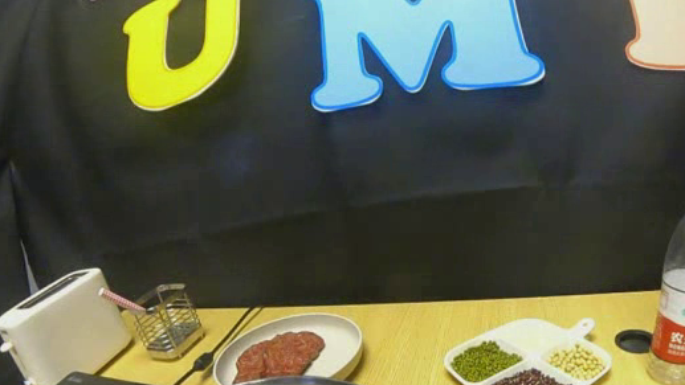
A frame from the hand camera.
Let me know the depth of the point at (516, 57). Reply in plain English. Estimated at 22.9 in.
Let me know the depth of the point at (216, 377). Reply in plain English. Estimated at 19.0 in.
Let me know the depth of the point at (314, 119). Reply in plain English. Estimated at 27.6 in.
Let me know the depth of the point at (183, 93). Reply in plain English. Estimated at 30.1 in.
Let me know the depth of the point at (203, 274). Reply in plain English. Estimated at 32.7 in.
